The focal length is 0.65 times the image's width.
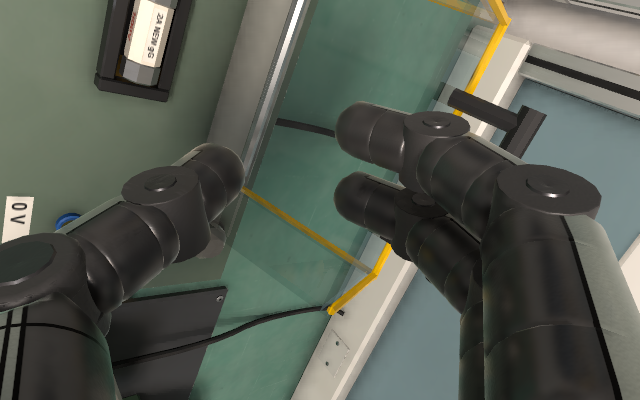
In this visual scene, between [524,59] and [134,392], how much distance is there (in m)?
0.659

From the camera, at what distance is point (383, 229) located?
0.120m

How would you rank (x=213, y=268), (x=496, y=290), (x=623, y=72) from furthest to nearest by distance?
(x=623, y=72)
(x=213, y=268)
(x=496, y=290)

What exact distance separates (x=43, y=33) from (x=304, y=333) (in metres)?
0.629

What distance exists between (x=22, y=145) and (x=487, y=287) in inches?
10.93

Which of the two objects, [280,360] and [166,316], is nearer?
[166,316]

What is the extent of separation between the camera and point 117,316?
0.461 m

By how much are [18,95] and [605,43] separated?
0.624m

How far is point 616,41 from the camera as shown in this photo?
524mm

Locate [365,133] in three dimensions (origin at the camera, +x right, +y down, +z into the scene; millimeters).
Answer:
(12, -17, 110)

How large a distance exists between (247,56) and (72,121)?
0.117 meters

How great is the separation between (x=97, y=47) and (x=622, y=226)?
21.35 inches

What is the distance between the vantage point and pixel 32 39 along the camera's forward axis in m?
0.226

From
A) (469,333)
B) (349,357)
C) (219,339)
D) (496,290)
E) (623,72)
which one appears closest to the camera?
(496,290)

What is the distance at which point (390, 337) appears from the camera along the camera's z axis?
71.0 centimetres

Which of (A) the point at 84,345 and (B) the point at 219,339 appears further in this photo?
(B) the point at 219,339

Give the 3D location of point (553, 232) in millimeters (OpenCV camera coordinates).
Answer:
(36, 5, 64)

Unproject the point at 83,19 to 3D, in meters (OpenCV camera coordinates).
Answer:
(-0.132, -0.101, 0.235)

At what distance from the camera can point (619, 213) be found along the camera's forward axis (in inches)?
18.92

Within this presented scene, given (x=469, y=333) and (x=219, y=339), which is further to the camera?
(x=219, y=339)

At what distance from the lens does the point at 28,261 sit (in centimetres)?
7.7

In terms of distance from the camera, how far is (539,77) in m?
0.523

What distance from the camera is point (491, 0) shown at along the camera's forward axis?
0.152 m
